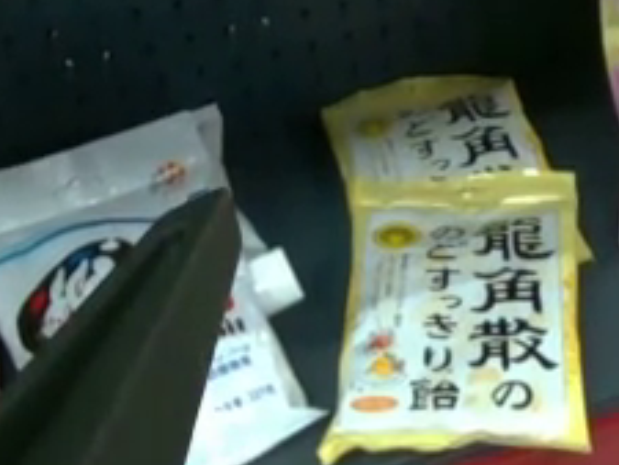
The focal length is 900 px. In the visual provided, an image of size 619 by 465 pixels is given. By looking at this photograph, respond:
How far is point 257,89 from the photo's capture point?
0.614 meters

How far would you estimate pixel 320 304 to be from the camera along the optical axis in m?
0.509

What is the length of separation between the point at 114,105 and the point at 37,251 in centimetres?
13.2

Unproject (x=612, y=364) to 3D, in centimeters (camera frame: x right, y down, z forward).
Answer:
(15.8, 7.0, 45.5)

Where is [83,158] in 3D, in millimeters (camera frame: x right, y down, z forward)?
(-120, -40, 541)

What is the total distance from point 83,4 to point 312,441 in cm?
28.7

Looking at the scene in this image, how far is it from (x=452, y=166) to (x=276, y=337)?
15.2cm

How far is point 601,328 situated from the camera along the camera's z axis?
18.57 inches

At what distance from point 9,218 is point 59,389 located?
451 mm

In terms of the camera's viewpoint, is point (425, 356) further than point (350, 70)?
No

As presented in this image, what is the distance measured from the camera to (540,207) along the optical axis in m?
0.512

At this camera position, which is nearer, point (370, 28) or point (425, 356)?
point (425, 356)

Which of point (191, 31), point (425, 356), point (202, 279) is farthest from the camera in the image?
point (191, 31)

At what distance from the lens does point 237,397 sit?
45.4 centimetres

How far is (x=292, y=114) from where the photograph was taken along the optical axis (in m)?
0.628

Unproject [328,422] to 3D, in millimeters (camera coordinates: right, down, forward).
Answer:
(10, 94, 452)

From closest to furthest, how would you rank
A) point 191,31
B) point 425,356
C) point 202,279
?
point 202,279 < point 425,356 < point 191,31

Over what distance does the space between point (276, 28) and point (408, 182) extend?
0.130 m

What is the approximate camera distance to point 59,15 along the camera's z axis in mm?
564

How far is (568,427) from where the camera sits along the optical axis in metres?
0.410

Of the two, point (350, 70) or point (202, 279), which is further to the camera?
point (350, 70)

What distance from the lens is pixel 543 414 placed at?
0.416m

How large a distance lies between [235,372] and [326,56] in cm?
23.8
